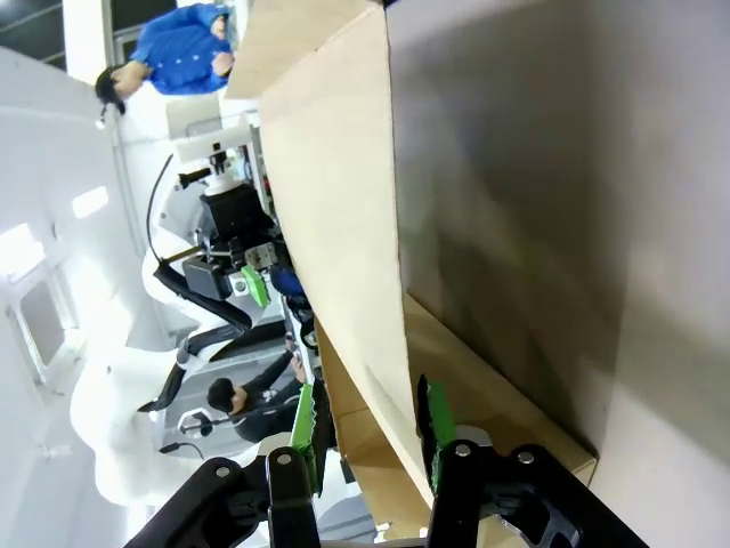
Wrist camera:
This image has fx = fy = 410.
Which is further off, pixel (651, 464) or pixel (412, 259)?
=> Pixel (412, 259), by depth.
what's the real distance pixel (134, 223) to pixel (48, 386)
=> Around 135.2 in, point to point.
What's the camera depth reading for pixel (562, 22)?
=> It's roughly 5.2 in from the lens.
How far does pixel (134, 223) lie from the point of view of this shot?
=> Close to 199.3 in.
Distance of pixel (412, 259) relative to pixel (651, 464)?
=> I get 10.1 in.
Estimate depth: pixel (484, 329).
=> 10.4 in.
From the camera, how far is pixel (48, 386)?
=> Around 85.3 in.
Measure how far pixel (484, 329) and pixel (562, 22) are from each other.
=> roughly 7.5 in
